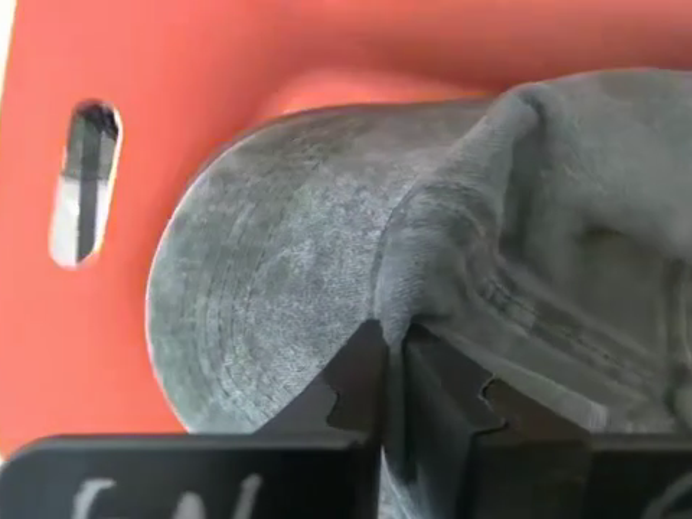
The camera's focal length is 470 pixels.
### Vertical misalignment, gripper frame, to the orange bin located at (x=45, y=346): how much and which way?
down by 0.03 m

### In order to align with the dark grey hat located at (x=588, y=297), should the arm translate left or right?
right

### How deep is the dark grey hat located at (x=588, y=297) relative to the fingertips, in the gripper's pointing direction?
0.02 m

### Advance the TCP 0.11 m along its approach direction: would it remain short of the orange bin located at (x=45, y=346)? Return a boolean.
false

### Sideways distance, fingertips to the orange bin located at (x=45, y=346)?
left by 0.13 m

